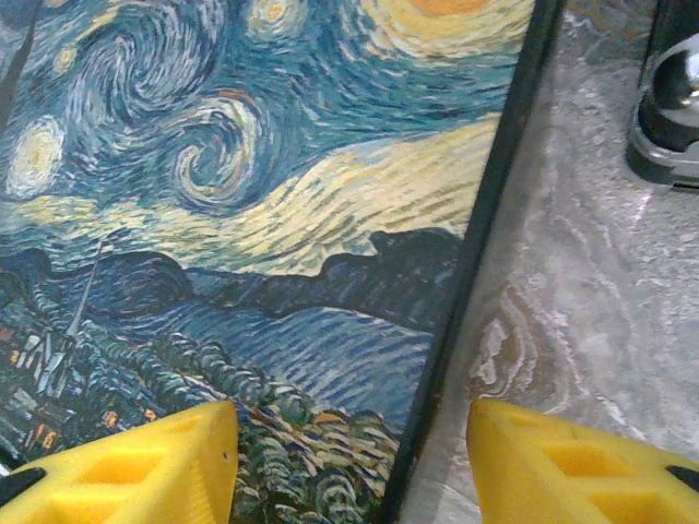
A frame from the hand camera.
[request] What's the camera depth reading for the point at (x=260, y=210)? A rough figure will do. Write numbers in words.
[reply] ten centimetres
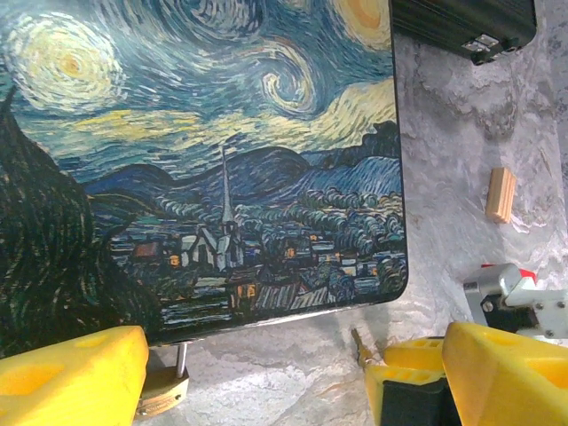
[request] What's the camera depth reading for the point at (x=367, y=151)? A rough figure will do. Write numbers in words.
[reply] seventeen centimetres
